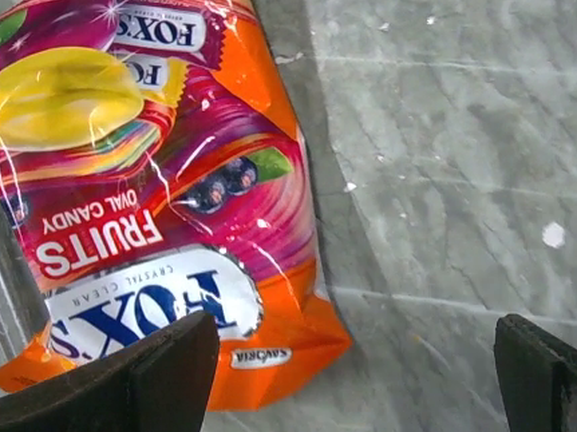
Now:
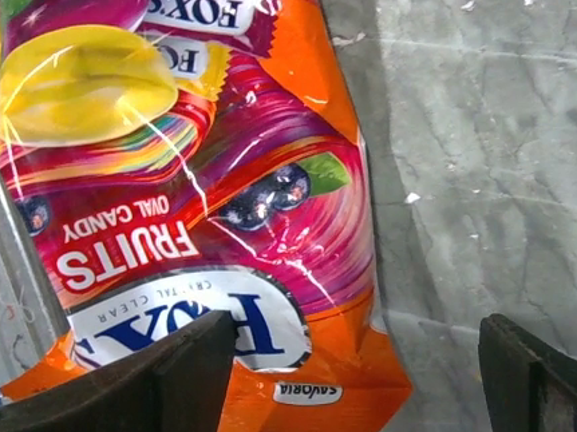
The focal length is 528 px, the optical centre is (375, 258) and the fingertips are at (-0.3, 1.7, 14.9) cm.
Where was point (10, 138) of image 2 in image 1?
out of view
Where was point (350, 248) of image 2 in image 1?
[293, 224]
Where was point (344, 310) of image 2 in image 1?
[289, 276]
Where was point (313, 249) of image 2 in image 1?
[261, 226]
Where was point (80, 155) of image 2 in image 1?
[59, 159]
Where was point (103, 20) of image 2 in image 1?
[79, 43]
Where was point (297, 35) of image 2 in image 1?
[242, 50]
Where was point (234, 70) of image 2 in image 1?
[191, 81]
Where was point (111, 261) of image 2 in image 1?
[85, 251]
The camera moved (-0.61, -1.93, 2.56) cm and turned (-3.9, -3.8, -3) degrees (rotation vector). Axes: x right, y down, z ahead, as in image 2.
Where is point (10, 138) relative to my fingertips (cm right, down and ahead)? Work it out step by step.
Same point in image 1: out of view, so can't triangulate
Depth by eye: about 14.2 cm
Right of the camera: about -10.0 cm
Down from the camera: about -3.3 cm
Offset = (right, down, depth) - fingertips = (-10.0, -3.3, 14.2) - (-0.3, 1.7, 14.9) = (-9.7, -5.0, -0.7) cm
Would closing now pinch that exact spot? no
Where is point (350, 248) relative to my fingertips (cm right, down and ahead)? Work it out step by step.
Same point in image 1: (293, 224)
Lens distortion: small
Without the rotation = (293, 224) rotated by (3.9, 3.8, 3) degrees = (331, 185)
Disparity in y = 185 - 248 = -63 px
Pixels from centre = 185 - 258 = -73 px
Depth = (focal length * move down - pixels from centre * move ahead) / disparity = (528 * (-1.93) - (-73) * 2.56) / (-63) = (-1019.04 - (-186.88)) / (-63) = -832.16 / (-63) = 13.2 cm
Right of the camera = (x - centre x) * depth / focal length = (350 - 375) * 13.2 / 528 = -0.6 cm
Down from the camera = (y - centre y) * depth / focal length = (248 - 258) * 13.2 / 528 = -0.2 cm
Offset = (right, down, depth) - fingertips = (-0.6, -0.2, 13.2) - (-0.3, 1.7, 14.9) = (-0.3, -1.9, -1.7) cm
Would closing now pinch that exact spot? no
